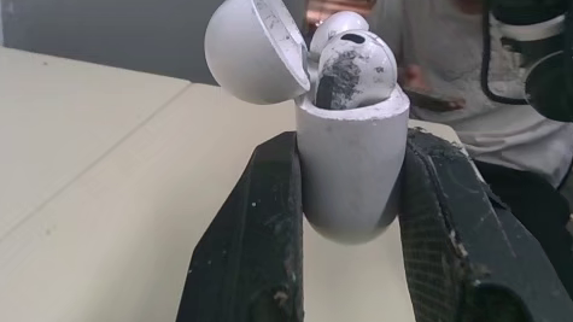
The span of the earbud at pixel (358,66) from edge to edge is 13 millimetres.
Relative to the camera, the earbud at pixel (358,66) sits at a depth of 78 millimetres.
